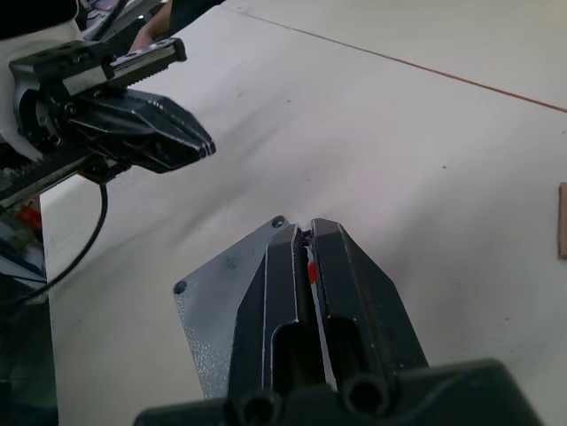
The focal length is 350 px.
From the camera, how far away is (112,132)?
0.13m

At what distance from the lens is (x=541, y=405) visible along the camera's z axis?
0.495 feet

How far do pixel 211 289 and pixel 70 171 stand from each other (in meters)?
0.09

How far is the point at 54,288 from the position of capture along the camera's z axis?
0.27 metres

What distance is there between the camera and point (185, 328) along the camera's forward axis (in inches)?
5.60

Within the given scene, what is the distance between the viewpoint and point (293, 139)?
0.31 meters

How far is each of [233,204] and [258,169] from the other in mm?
40

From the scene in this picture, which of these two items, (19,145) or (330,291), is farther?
(19,145)

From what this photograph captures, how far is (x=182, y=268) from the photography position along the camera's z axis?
0.25m

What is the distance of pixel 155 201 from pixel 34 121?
15.6 centimetres

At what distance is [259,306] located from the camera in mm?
67

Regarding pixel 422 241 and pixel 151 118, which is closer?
pixel 151 118

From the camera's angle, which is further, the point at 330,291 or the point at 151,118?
the point at 151,118

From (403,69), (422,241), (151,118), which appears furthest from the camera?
(403,69)

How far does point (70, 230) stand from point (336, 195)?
233mm

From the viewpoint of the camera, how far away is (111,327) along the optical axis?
231mm

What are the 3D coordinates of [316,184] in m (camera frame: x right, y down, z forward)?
(0.025, -0.019, 0.264)

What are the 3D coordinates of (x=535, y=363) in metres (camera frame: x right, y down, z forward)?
(0.118, 0.072, 0.160)

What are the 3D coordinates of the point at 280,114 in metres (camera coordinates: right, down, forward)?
(-0.003, -0.092, 0.336)

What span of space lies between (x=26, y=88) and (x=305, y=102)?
0.24 metres

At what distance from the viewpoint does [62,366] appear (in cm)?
22.0

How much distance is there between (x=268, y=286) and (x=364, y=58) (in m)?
0.36

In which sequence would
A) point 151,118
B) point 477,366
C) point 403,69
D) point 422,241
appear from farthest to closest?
point 403,69 → point 422,241 → point 151,118 → point 477,366
